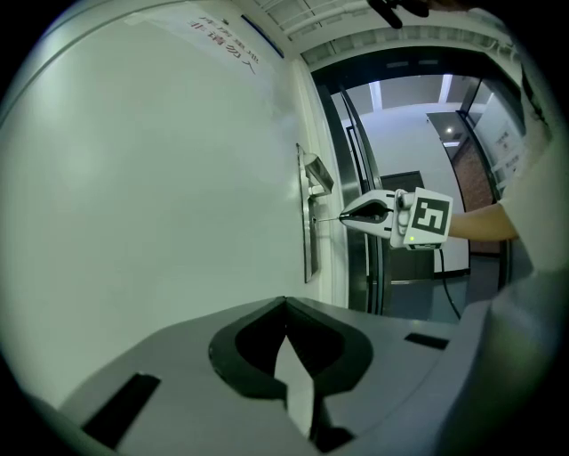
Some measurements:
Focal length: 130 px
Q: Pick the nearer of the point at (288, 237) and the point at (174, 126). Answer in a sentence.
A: In the comparison between the point at (288, 237) and the point at (174, 126), the closer to the camera is the point at (174, 126).
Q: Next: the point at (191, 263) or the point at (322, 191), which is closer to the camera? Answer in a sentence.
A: Between the point at (191, 263) and the point at (322, 191), the one more in the foreground is the point at (191, 263).
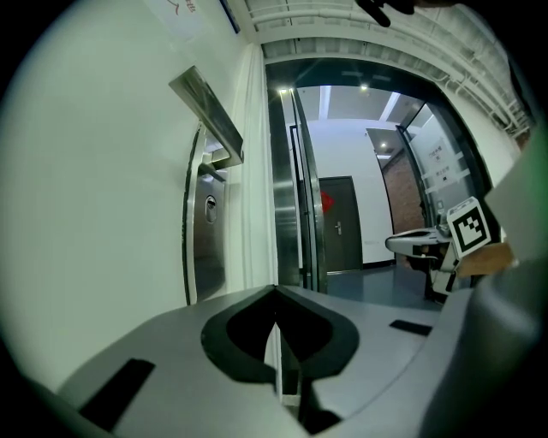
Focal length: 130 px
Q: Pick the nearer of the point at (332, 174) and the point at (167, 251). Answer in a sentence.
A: In the comparison between the point at (332, 174) and the point at (167, 251), the closer to the camera is the point at (167, 251).
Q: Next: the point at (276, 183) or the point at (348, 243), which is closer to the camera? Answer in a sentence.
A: Between the point at (276, 183) and the point at (348, 243), the one more in the foreground is the point at (276, 183).
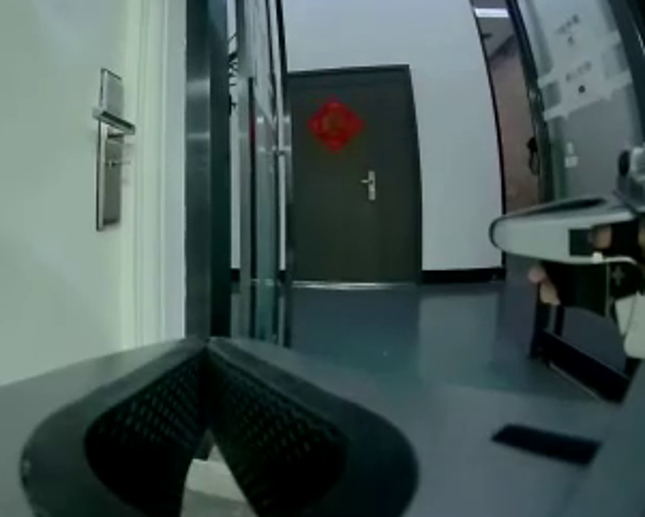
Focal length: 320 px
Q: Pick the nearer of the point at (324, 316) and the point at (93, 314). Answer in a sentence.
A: In the comparison between the point at (324, 316) and the point at (93, 314), the closer to the camera is the point at (93, 314).
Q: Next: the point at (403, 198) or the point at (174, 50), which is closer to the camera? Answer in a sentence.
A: Between the point at (403, 198) and the point at (174, 50), the one more in the foreground is the point at (174, 50).
